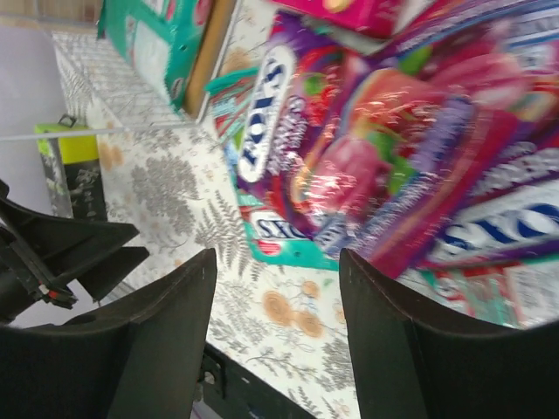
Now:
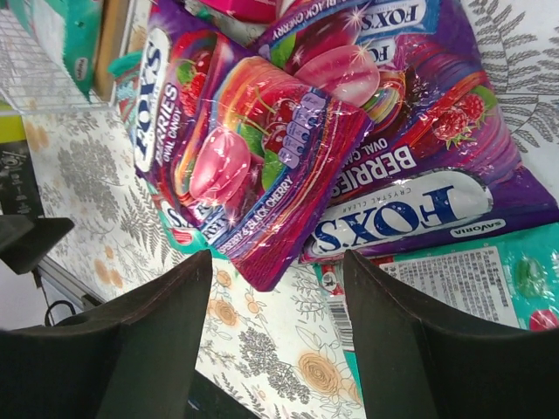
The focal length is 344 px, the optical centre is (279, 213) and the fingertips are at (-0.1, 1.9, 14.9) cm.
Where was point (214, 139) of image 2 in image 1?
[341, 147]
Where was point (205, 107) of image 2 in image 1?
[332, 117]
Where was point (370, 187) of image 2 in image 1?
[508, 190]
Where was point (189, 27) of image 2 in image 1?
[315, 43]
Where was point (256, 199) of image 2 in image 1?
[382, 204]
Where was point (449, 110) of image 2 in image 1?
out of view
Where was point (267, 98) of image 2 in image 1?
[406, 105]
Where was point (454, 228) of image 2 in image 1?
out of view
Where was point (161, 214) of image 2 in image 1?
[247, 225]
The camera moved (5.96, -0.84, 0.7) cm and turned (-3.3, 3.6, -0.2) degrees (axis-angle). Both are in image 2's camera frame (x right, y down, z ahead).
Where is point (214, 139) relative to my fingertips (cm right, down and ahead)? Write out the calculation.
In image 1: (341, 147)
Lens distortion: small
Corrected for the turn = (341, 147) rotated by (3.3, -3.6, 0.2) degrees = (320, 127)
Disparity in x = 320 − 214 = 106 px
Pixels from centre = 320 − 279 = 41 px
Depth = (focal length × move right − pixels from centre × move ahead) ÷ disparity = (344 × 5.96 − 41 × 0.7) ÷ 106 = (2050.24 − 28.7) ÷ 106 = 2021.54 ÷ 106 = 19.1 cm
Right of the camera = (x − centre x) × depth ÷ focal length = (214 − 279) × 19.1 ÷ 344 = -3.6 cm
Down from the camera = (y − centre y) × depth ÷ focal length = (139 − 213) × 19.1 ÷ 344 = -4.1 cm
From the fingertips = (right, down, depth) − fingertips = (-3.6, -4.1, 19.1) − (-0.1, 1.9, 14.9) = (-3.5, -6.0, 4.2) cm
If I closed now, would that point be between the fingertips? no
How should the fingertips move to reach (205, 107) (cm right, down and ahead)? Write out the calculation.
In image 1: (332, 117)
Lens distortion: small
Corrected for the turn = (332, 117) rotated by (3.3, -3.6, 0.2) degrees = (311, 96)
Disparity in x = 311 − 205 = 106 px
Pixels from centre = 311 − 279 = 32 px
Depth = (focal length × move right − pixels from centre × move ahead) ÷ disparity = (344 × 5.96 − 32 × 0.7) ÷ 106 = (2050.24 − 22.4) ÷ 106 = 2027.84 ÷ 106 = 19.1 cm
Right of the camera = (x − centre x) × depth ÷ focal length = (205 − 279) × 19.1 ÷ 344 = -4.1 cm
Down from the camera = (y − centre y) × depth ÷ focal length = (107 − 213) × 19.1 ÷ 344 = -5.9 cm
From the fingertips = (right, down, depth) − fingertips = (-4.1, -5.9, 19.1) − (-0.1, 1.9, 14.9) = (-4.0, -7.8, 4.2) cm
If I closed now, would that point be between the fingertips? no
